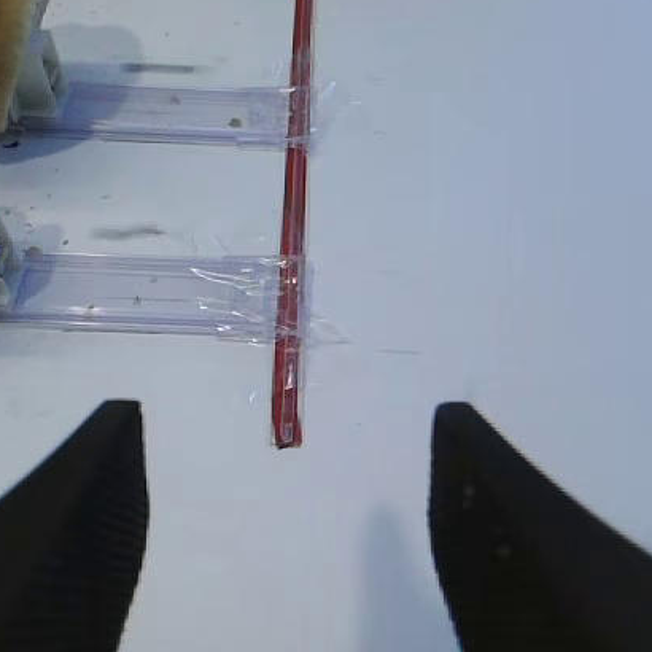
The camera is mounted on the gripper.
How far does the hand have to reach forward to get level with the red strip? A rough figure will do.
Answer:
About 17 cm.
